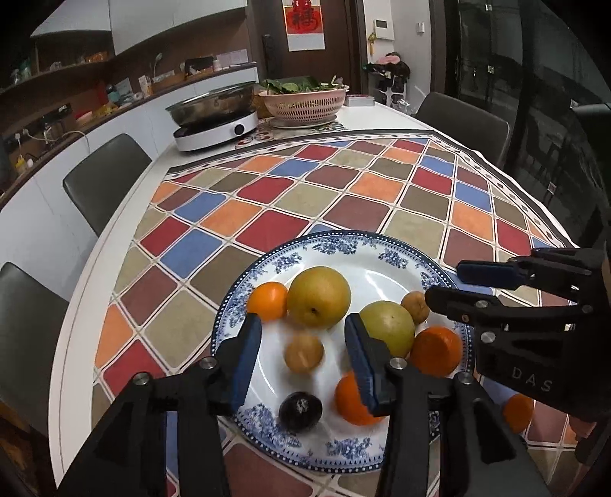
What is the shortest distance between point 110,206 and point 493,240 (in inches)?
34.48

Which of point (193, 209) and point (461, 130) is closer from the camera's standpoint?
point (193, 209)

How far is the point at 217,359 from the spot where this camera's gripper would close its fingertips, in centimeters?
5.9

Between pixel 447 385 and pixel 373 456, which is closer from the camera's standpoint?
pixel 447 385

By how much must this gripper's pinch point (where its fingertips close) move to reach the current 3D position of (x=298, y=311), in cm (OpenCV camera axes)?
(-0.3, 0.2, 3.5)

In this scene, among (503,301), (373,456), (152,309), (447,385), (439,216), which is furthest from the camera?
(439,216)

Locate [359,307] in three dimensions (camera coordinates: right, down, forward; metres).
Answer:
(0.048, 0.041, 0.195)

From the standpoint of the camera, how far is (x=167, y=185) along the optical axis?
0.423 m

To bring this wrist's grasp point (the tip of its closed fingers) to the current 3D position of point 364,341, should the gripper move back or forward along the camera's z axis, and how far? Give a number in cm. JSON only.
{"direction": "back", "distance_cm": 3.8}

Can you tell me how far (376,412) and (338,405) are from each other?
0.244 feet

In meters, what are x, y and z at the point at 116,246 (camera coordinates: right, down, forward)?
(-0.313, -0.023, 0.303)

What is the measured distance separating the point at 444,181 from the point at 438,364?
1.083ft

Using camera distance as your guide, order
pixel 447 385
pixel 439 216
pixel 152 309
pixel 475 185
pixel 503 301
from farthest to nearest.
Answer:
pixel 475 185
pixel 439 216
pixel 152 309
pixel 503 301
pixel 447 385

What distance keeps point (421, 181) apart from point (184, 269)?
1.207 feet

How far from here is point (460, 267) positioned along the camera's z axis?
0.142 meters

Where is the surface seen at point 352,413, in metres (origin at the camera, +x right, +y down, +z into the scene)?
(0.030, 0.092, 0.117)

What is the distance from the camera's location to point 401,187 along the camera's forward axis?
322 millimetres

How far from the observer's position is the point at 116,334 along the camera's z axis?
194 millimetres

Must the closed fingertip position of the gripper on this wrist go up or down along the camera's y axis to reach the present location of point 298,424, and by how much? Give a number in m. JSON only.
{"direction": "down", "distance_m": 0.068}

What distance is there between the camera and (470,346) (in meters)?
0.143

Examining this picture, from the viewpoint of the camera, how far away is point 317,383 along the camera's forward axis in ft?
0.511

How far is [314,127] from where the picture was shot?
1.819 feet

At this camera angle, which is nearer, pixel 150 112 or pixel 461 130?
pixel 461 130

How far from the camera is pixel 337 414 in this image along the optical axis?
13.8 centimetres

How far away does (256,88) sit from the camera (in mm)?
532

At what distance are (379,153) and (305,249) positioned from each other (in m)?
0.304

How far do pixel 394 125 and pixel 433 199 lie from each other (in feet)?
1.322
